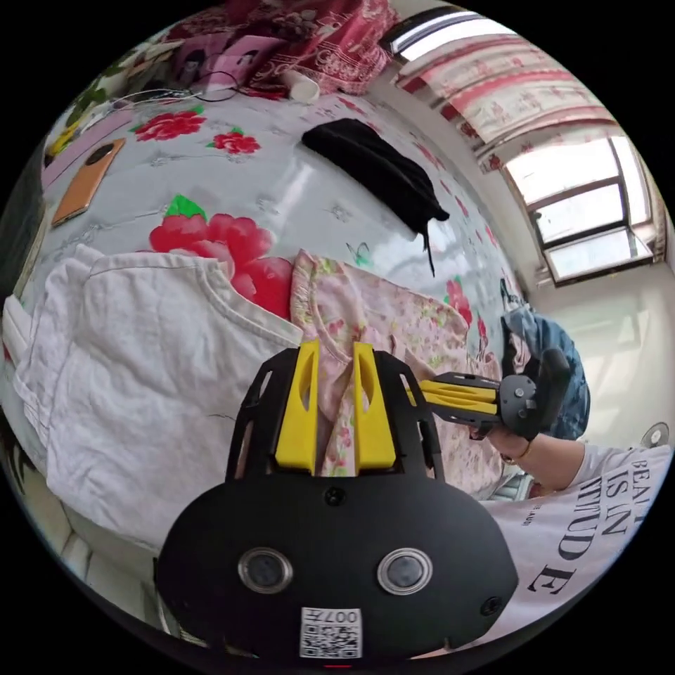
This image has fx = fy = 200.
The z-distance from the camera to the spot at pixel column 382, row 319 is 298 millimetres.
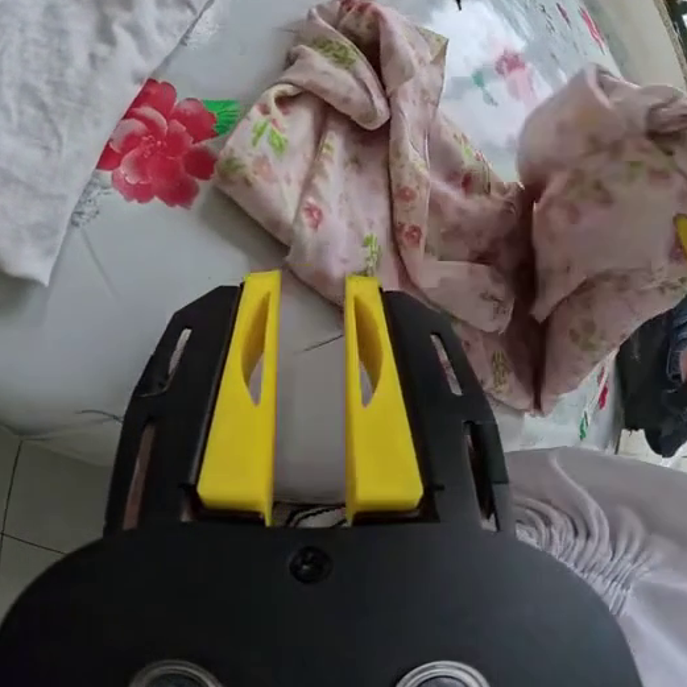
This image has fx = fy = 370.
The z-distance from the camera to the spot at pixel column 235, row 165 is 177 millimetres.
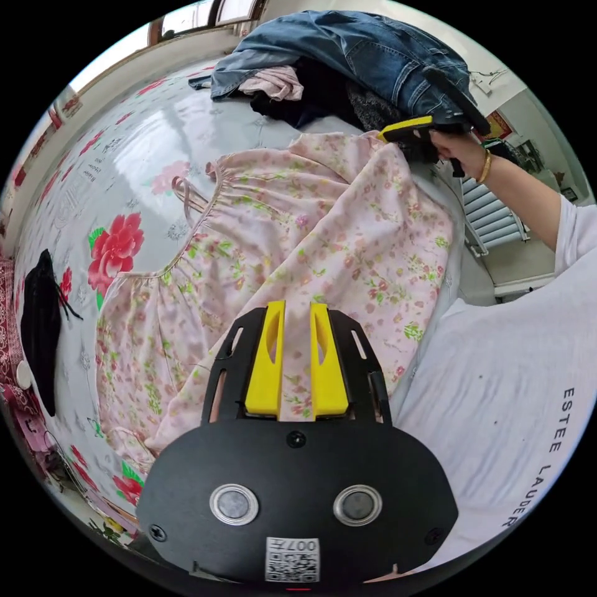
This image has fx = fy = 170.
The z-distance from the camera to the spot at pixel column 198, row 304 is 228 millimetres.
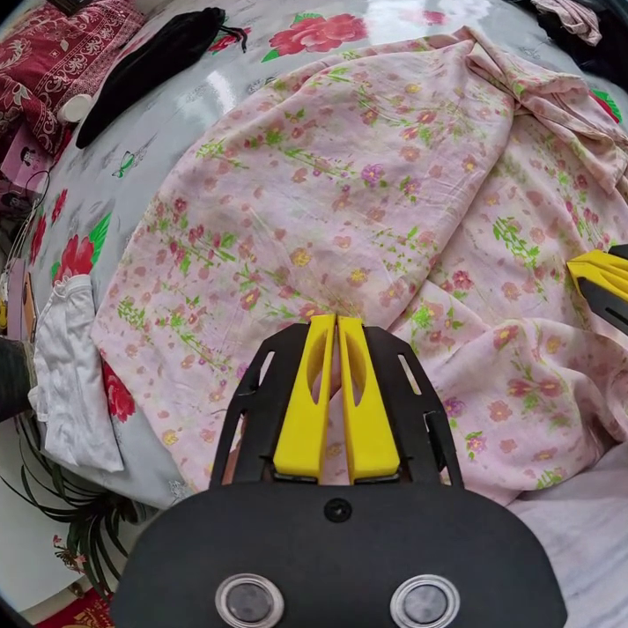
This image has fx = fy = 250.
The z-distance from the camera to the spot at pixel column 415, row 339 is 161 millimetres.
